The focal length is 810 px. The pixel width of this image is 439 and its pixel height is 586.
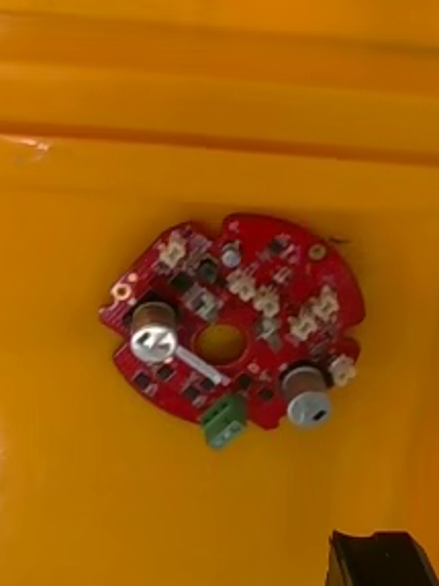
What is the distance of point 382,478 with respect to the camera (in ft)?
1.146

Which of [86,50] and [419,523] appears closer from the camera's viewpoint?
[86,50]

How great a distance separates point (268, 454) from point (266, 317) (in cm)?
7.0

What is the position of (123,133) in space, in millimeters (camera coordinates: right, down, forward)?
(-25, -41, 204)

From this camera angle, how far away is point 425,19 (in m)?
0.265

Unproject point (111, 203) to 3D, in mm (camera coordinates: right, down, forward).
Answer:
(-37, -31, 275)

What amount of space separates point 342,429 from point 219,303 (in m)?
0.083

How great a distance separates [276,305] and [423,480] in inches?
4.19

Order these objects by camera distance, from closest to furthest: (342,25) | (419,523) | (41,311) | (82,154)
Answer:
(82,154)
(342,25)
(41,311)
(419,523)

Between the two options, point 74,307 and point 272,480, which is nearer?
point 74,307

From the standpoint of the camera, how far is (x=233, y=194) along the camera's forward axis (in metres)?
0.214

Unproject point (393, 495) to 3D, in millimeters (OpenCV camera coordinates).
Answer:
(71, 82, 353)

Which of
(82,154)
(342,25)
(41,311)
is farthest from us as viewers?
(41,311)

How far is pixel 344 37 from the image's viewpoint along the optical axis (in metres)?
0.263

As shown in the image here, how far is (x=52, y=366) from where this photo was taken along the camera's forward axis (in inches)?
11.81

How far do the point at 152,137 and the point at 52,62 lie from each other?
0.032m

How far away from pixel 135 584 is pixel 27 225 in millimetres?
168

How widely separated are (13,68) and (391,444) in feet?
0.736

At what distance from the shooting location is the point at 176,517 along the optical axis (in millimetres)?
341

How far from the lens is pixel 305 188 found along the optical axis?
21.6 cm

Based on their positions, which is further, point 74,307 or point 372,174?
point 74,307

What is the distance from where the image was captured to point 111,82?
197 millimetres

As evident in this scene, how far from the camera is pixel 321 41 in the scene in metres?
0.263
